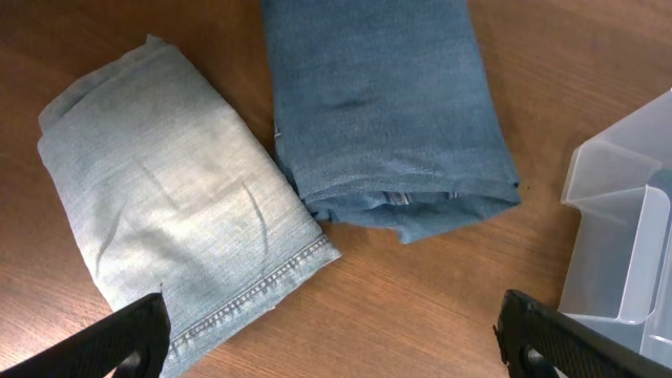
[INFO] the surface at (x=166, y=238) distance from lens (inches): 10.4
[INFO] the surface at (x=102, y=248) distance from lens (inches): 10.0
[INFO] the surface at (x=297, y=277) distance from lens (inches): 10.2
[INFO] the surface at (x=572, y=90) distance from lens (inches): 13.4
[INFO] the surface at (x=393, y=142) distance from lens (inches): 10.3
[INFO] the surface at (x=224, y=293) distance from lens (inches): 9.9
